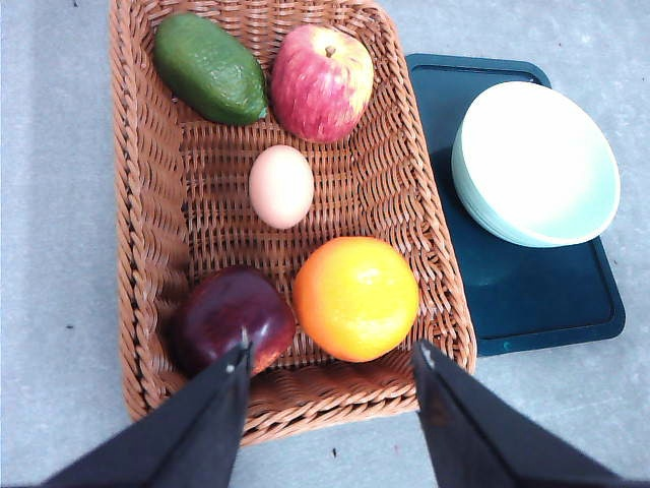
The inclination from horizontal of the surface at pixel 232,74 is 30 degrees.
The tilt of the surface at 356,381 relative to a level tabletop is 70 degrees.
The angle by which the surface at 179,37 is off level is 24 degrees.
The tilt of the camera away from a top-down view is 24 degrees.
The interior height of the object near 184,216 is 5.7 cm.
